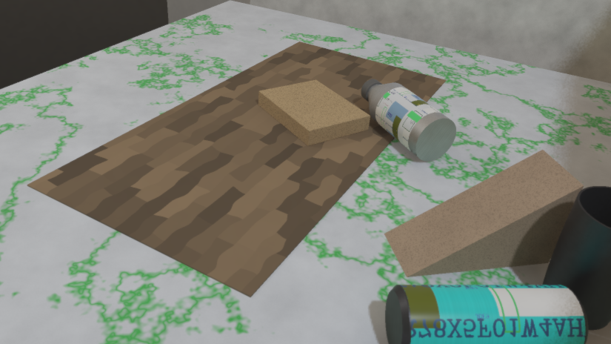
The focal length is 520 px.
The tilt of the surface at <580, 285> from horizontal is 87 deg.
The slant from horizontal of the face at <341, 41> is 0 deg.
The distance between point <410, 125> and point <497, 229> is 192mm.
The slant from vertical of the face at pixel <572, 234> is 0 deg.
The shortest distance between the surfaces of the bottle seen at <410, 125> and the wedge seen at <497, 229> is 114mm.
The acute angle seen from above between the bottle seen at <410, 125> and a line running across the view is 65 deg.
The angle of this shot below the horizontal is 33 deg.
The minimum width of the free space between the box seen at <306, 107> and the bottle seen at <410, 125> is 6mm.
